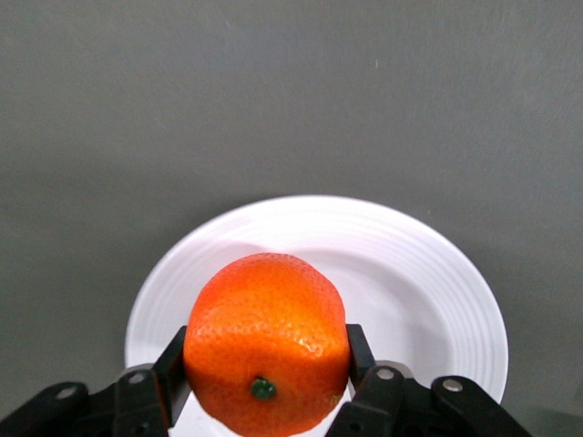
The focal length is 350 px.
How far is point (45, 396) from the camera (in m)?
0.103
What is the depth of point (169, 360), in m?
0.128
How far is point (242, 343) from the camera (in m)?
0.119
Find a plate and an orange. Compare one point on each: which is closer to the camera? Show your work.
Plate: pixel (410, 274), depth ≈ 18.9 cm
Orange: pixel (265, 342), depth ≈ 11.8 cm
Compare the depths: 11.8 < 18.9
Answer: orange
